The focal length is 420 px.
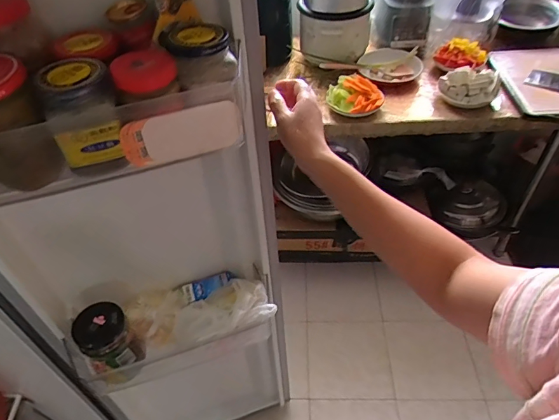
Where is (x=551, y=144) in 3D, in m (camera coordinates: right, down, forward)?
(0.861, -0.206, 1.327)

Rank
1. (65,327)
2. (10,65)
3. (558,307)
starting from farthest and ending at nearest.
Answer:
(65,327) > (10,65) > (558,307)

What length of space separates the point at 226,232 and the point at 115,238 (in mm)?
197

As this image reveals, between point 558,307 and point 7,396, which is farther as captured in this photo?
point 7,396

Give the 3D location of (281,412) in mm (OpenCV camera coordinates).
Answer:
(7, 666, 1384)

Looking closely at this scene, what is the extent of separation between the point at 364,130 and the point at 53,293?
0.887 metres

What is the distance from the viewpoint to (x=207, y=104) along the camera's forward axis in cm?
45.0

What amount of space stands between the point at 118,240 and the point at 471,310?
0.588 m

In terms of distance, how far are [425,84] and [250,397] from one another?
3.554ft

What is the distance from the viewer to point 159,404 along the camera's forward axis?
114.9cm

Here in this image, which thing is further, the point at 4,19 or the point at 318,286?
the point at 318,286

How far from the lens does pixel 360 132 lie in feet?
4.026

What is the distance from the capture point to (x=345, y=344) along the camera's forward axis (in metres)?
1.575

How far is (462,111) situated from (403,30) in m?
0.328

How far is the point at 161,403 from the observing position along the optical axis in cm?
115.0

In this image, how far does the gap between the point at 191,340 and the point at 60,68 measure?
1.650ft

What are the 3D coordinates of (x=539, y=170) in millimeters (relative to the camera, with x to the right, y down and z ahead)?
(857, -129, 1381)

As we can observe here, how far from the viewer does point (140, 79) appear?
0.415 metres

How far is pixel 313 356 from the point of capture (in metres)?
1.545

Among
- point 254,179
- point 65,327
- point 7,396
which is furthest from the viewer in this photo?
point 7,396

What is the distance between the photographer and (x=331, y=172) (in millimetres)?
515

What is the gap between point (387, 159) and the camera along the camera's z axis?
5.130 ft

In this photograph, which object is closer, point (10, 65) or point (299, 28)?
point (10, 65)
